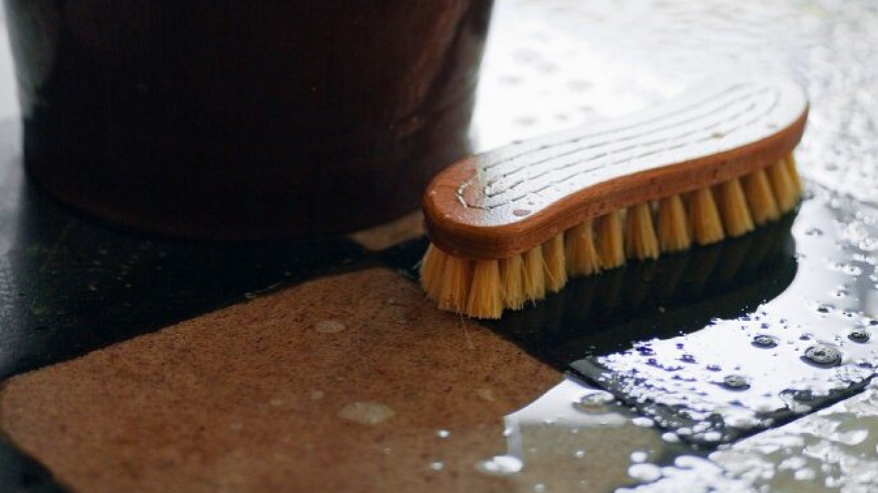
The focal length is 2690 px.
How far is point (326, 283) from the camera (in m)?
1.122
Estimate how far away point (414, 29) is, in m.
1.141
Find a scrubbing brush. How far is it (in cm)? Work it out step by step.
Pixel: (609, 194)
Edges: (423, 260), (802, 128)
Apparent size = sqrt((802 - 423)^2 + (260 - 128)^2) = 401 px
True size: about 16.8 cm
Depth = focal length * true size / apparent size = 2690 * 16.8 / 401 = 112.7 cm
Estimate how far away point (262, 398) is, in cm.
104.2
